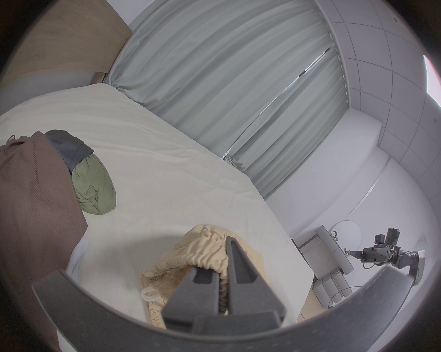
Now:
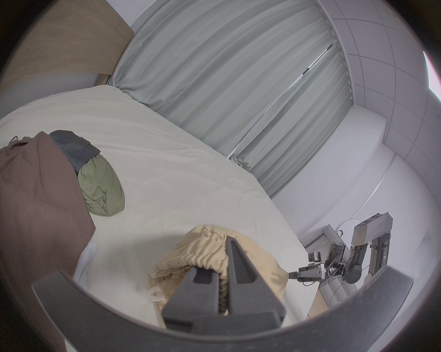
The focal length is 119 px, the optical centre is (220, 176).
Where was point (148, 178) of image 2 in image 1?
[140, 178]
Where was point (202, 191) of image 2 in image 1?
[194, 191]
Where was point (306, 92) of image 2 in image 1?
[301, 94]
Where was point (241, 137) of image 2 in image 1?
[235, 138]
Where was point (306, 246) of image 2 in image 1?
[299, 247]
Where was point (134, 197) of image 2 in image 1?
[126, 196]
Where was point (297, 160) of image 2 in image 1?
[291, 161]
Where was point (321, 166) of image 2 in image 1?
[315, 168]
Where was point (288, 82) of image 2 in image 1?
[284, 84]
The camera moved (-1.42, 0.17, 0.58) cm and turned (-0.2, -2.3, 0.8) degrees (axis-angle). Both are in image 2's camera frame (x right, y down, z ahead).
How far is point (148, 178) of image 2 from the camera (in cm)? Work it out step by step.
In image 1: (140, 178)
Lens distortion: too large to triangulate
Depth by eye ≈ 33.3 cm
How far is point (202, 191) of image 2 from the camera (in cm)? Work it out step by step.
In image 1: (194, 191)
Lens distortion: small
Without the rotation = (194, 191) rotated by (0.2, 2.3, -0.8) degrees = (199, 191)
Shift in x = 199 - 202 = -3 px, too small to triangulate
Depth by eye ≈ 49.1 cm
